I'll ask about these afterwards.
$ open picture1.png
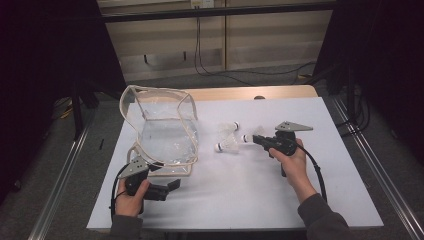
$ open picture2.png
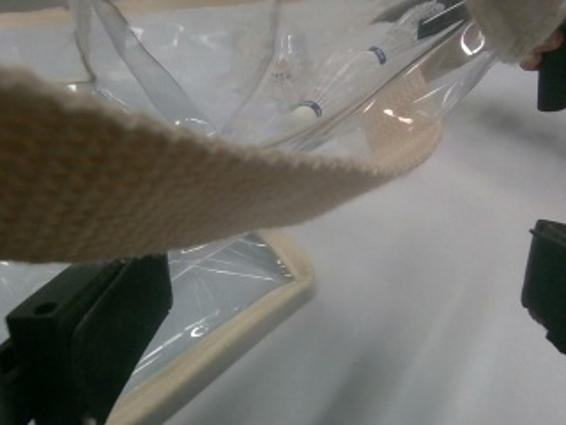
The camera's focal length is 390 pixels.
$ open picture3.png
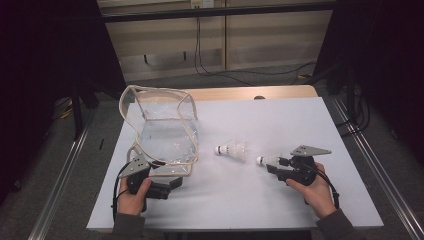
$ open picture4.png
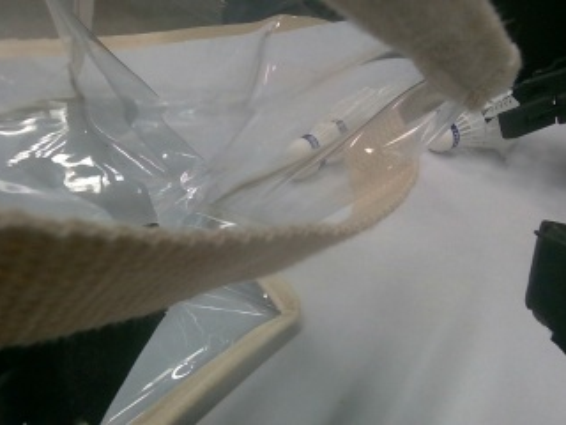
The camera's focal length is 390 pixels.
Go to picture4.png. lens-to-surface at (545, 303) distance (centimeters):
8.0
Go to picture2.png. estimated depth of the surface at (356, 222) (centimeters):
22.2
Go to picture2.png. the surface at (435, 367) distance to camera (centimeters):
16.2
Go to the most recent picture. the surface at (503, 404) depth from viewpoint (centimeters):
16.3
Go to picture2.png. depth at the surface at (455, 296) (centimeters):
19.2
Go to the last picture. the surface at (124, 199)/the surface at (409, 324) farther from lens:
surface at (124, 199)
